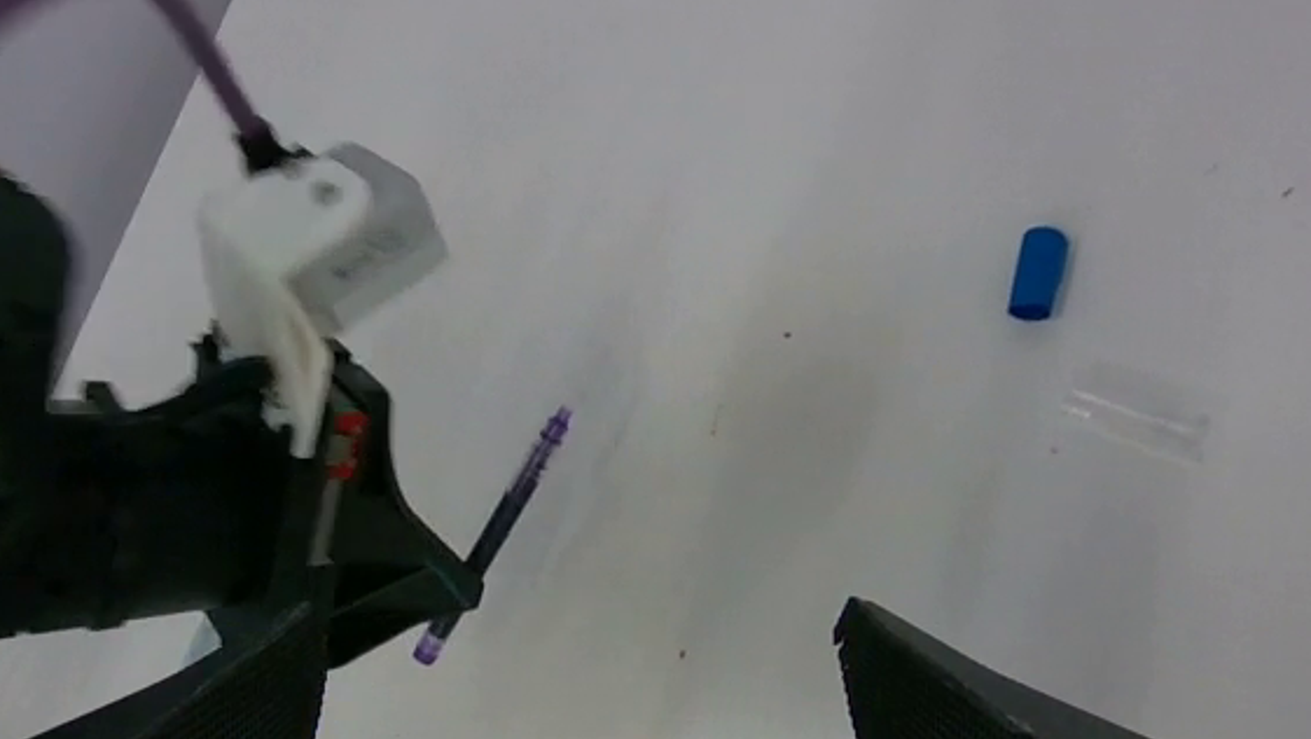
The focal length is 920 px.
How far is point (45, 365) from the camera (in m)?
0.17
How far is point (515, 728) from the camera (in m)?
0.38
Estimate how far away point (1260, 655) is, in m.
0.27
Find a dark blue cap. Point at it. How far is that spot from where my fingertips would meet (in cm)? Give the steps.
Where the fingertips would meet: at (580, 626), depth ≈ 14.9 cm
Dark blue cap: at (1045, 244), depth ≈ 32.3 cm
Forward = object depth − fingertip depth = 32.3 − 14.9 = 17.4 cm
Right of the fingertips ≈ 16.4 cm
Down from the fingertips ≈ -11.1 cm
Total distance = √(forward² + right² + down²) = √(17.4² + 16.4² + (-11.1)²) = 26.4 cm
